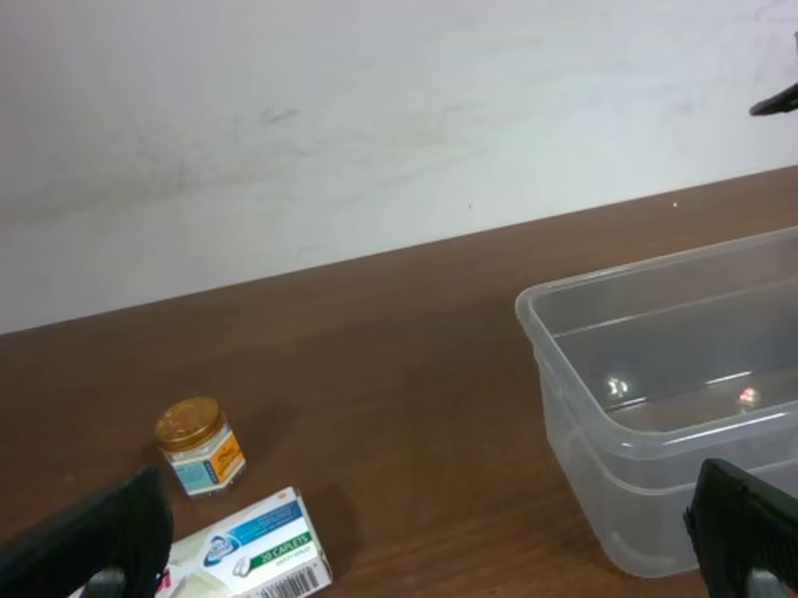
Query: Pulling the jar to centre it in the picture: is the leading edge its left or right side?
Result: Right.
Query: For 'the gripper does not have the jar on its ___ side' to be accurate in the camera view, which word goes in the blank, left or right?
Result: Right.
